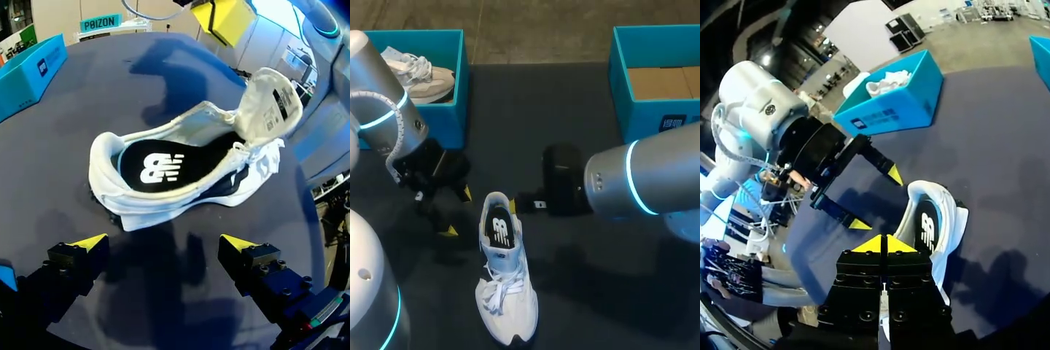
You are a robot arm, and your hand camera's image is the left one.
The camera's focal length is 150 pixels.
The camera is separated from the surface at (108, 115) by 0.263 m.
The straight-line distance between the surface at (108, 232) and the black insole seen at (159, 165) is 0.113 m.
Straight-line distance, the surface at (249, 73) to the surface at (108, 115): 2.850 m.
Between the black insole seen at (159, 165) and the surface at (249, 73), the greater distance from the camera belongs to the surface at (249, 73).
Measured in 3D, the distance from the surface at (93, 204) to the surface at (241, 95) is 0.448 m.
